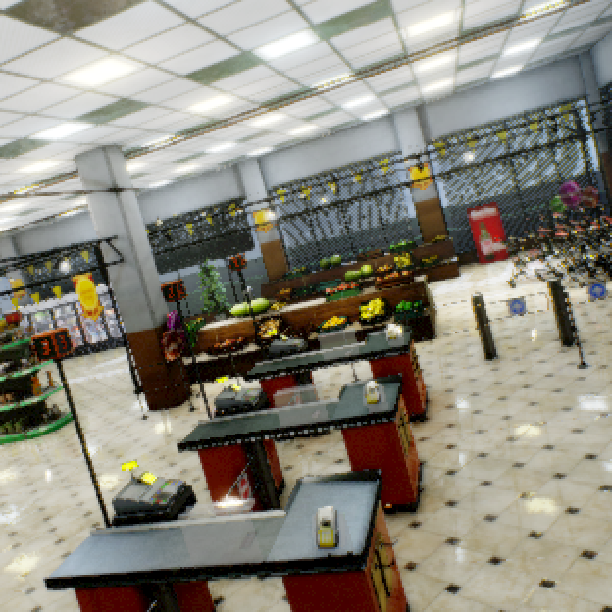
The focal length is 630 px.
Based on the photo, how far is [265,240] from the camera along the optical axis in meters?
20.7

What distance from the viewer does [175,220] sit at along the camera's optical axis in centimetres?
2134

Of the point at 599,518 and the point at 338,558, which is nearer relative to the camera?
the point at 338,558

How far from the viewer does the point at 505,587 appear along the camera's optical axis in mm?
4662

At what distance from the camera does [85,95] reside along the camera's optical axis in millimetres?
7405

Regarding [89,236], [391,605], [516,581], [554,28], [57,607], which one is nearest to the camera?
[391,605]

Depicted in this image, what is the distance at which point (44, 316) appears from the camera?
73.0 feet

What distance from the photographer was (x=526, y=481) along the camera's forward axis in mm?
6056

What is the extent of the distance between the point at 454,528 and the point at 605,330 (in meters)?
5.64

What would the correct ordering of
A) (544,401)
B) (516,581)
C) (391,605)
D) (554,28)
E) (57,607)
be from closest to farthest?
1. (391,605)
2. (516,581)
3. (57,607)
4. (544,401)
5. (554,28)

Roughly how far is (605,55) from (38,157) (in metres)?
14.1

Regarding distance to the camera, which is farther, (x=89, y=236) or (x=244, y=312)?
(x=89, y=236)

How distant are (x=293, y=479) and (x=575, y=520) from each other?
118 inches

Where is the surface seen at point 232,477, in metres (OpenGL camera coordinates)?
(-0.77, -1.69, -6.21)

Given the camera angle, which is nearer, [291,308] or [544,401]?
[544,401]

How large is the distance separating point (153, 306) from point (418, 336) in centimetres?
493

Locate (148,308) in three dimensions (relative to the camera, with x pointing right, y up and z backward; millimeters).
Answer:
(-2982, -47, -11344)

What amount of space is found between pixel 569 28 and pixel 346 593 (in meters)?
13.1

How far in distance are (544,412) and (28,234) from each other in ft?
67.8

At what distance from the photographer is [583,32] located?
14.4 meters

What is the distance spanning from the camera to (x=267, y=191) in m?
20.6

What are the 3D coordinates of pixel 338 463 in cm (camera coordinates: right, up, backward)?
(32, -181, -739)

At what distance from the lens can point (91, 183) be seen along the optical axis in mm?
11067
